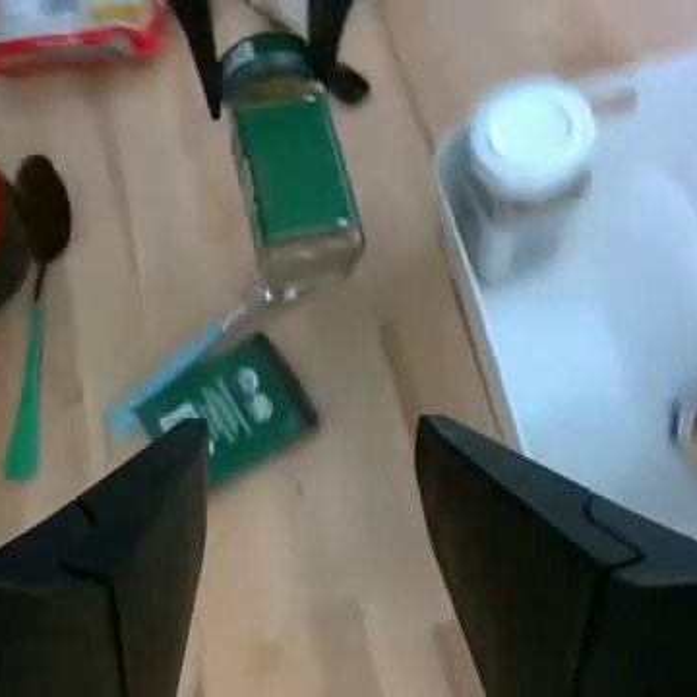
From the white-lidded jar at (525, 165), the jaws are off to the left as seen in the photo.
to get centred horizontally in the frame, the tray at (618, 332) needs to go left.
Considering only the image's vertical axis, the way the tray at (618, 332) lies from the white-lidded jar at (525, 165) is down.
